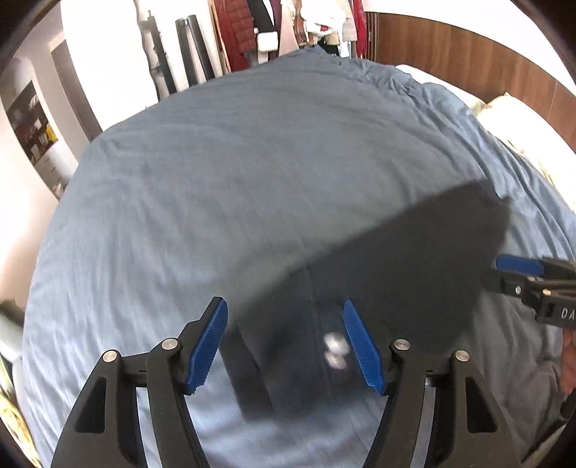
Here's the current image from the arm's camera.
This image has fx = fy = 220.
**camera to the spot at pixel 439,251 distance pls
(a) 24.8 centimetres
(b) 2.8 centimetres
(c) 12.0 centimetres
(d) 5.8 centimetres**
a

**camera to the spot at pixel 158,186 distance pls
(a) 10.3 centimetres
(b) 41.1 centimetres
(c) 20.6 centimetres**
b

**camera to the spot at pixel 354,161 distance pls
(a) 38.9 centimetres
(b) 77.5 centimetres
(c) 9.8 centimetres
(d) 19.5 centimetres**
a

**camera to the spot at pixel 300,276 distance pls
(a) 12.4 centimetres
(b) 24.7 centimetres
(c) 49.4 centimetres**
b

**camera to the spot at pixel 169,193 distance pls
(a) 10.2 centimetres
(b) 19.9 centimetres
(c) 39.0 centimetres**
c

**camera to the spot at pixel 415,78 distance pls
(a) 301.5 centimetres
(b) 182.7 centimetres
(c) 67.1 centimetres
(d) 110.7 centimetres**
c

